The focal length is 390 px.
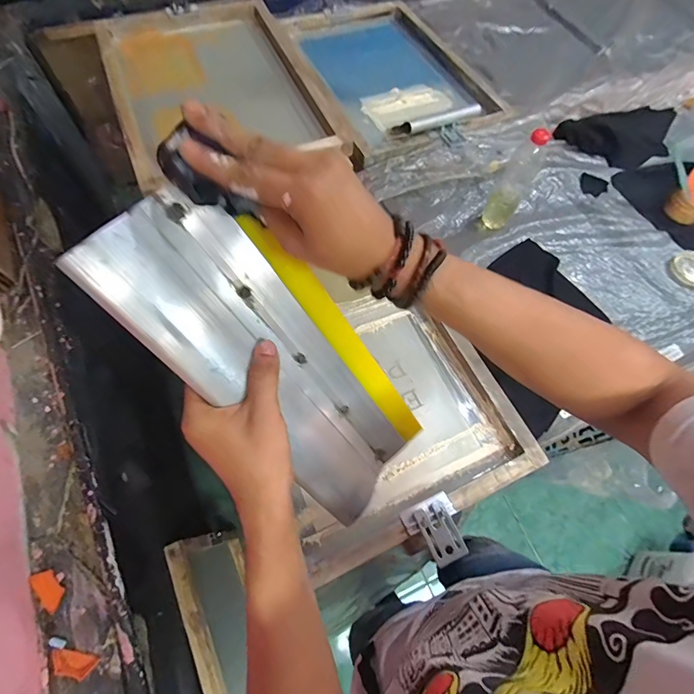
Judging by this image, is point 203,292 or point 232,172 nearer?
point 232,172

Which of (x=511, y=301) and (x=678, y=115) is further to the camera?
(x=678, y=115)

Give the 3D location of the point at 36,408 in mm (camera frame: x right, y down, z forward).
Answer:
(-647, 128, 804)

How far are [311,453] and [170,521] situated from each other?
0.821m

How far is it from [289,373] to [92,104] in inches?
77.47

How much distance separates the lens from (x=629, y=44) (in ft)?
4.143

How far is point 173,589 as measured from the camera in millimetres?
915

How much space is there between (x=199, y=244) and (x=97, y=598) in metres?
0.712

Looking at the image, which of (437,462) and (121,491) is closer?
(437,462)

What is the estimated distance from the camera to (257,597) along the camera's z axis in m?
0.297

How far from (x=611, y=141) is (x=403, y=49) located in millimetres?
673

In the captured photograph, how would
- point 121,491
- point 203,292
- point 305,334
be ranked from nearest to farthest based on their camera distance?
point 203,292 < point 305,334 < point 121,491

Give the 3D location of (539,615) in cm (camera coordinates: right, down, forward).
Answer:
(15.2, 21.2, 30.4)

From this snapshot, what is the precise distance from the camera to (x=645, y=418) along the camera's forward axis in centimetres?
31.2

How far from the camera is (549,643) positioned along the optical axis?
0.281 meters

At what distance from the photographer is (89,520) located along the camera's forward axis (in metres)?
0.713

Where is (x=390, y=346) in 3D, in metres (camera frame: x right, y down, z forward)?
(0.084, 0.000, 0.746)

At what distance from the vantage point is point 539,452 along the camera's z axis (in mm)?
647

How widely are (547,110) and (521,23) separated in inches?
31.40

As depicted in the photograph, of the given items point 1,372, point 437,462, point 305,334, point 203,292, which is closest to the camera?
point 203,292

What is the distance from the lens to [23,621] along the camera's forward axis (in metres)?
0.620

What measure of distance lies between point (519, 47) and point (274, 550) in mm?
1838

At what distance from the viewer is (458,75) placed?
45.35 inches
